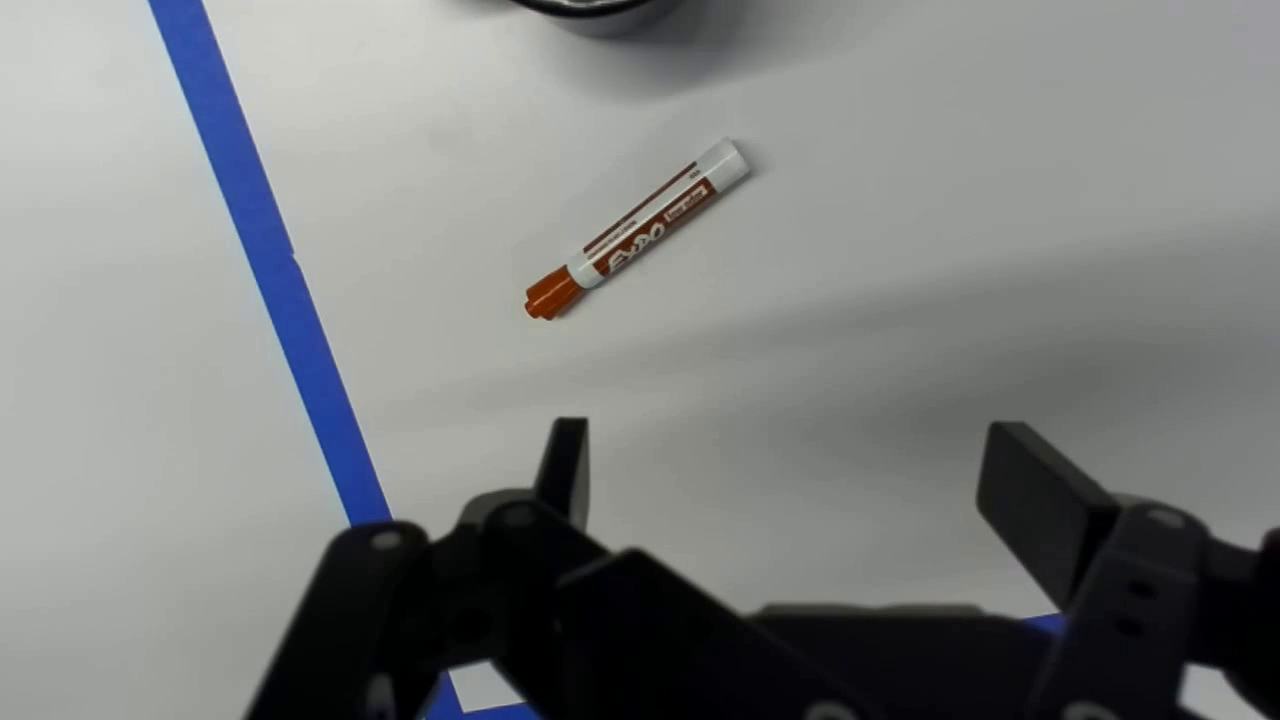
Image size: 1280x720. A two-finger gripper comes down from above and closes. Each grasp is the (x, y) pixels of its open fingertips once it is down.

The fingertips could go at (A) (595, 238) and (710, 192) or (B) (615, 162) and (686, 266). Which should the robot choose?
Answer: B

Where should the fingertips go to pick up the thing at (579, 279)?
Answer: [[605, 199], [655, 266]]

